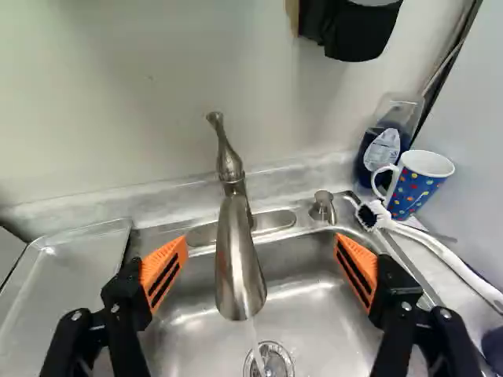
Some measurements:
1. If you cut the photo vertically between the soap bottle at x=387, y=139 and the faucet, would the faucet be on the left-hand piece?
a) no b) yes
b
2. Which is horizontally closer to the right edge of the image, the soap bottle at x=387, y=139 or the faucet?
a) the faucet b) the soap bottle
b
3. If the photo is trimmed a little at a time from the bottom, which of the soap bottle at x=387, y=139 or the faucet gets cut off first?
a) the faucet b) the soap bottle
a
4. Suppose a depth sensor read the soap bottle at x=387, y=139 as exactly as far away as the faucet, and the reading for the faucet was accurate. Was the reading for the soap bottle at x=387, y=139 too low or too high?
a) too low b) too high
a
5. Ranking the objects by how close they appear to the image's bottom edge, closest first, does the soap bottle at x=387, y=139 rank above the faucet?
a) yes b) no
b
